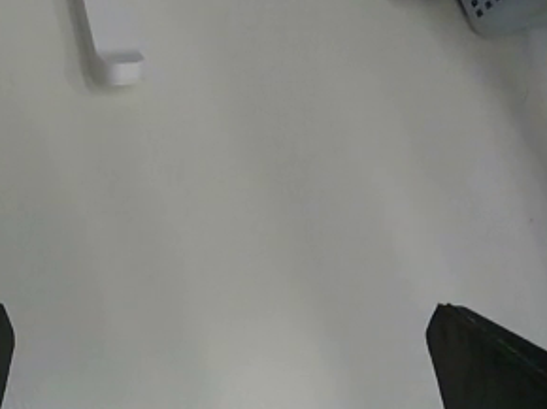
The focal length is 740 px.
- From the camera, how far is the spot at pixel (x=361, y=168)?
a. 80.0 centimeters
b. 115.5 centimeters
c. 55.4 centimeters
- c
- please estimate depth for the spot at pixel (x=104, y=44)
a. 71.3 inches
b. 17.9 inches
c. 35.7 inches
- b
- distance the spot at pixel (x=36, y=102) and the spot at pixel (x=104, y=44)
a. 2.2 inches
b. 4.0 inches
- a
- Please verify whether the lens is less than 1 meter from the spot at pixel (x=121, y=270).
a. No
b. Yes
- b
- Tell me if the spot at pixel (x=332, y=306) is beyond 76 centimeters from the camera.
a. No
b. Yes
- a
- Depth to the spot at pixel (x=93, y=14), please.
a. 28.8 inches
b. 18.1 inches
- b
